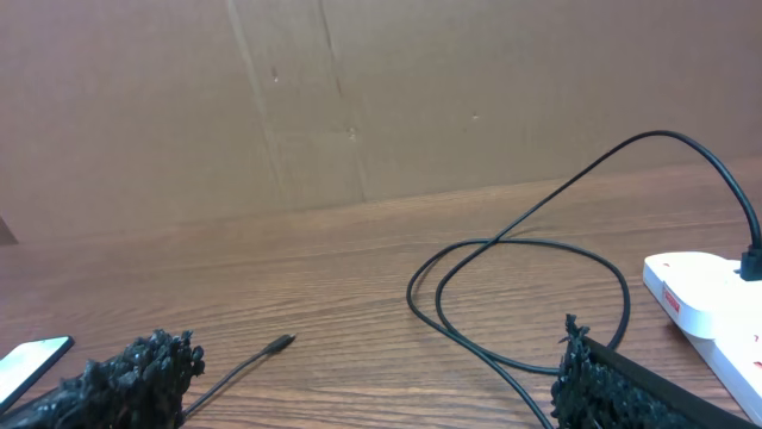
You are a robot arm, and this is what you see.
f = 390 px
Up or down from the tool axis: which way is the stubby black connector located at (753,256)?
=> down
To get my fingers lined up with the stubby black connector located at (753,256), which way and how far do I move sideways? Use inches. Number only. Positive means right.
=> +10.2
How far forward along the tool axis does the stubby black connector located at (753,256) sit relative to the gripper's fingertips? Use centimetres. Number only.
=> 16.0
